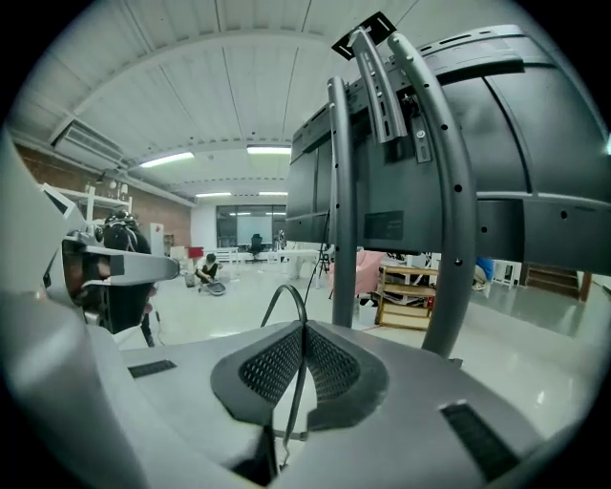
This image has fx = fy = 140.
depth check: the point at <369, 224> beyond the point at <215, 297>? Answer yes or no.
No.

What's the camera's distance to the point at <278, 317>? Answer in meters. A rough figure will do. Just the number.
1.8

Depth-wise, how much farther is the point at <187, 265> than the point at <212, 310>? Answer in meters. A rough figure will do. Just the number.
2.0

is the point at <396, 283> behind the point at <348, 130> depth-wise
Answer yes or no.
Yes.

dist the point at <215, 297> to the point at <278, 317>? Answer in meters. A rough figure will do. Just the number.
1.3

